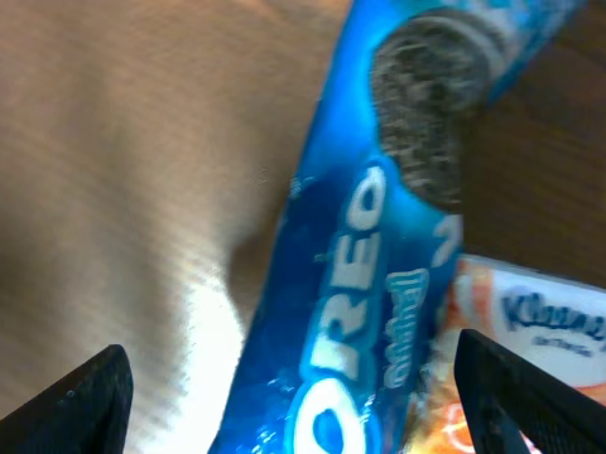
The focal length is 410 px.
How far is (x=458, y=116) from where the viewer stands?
103 mm

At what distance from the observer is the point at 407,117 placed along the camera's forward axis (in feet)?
0.335

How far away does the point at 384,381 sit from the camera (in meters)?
0.103

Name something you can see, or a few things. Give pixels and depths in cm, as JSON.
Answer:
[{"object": "orange-and-white Kleenex tissue pack", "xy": [551, 341], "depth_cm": 10.3}, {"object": "blue Oreo pack", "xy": [374, 290], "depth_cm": 10.2}]

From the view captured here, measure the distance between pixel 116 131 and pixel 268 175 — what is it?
0.185 feet

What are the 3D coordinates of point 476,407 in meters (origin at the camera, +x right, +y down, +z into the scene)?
(0.038, 0.040, 0.093)

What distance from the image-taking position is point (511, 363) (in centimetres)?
8.0

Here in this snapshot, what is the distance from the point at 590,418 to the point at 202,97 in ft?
0.427

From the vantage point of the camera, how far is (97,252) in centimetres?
14.2

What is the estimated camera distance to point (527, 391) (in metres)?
0.074

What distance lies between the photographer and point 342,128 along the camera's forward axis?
10.6 cm

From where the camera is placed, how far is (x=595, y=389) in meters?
0.103

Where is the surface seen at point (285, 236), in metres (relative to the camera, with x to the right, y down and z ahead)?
(-0.005, 0.003, 0.114)

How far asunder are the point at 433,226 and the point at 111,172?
0.109 metres

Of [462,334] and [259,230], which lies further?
[259,230]

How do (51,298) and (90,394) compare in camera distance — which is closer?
(90,394)

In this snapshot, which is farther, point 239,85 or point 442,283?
point 239,85
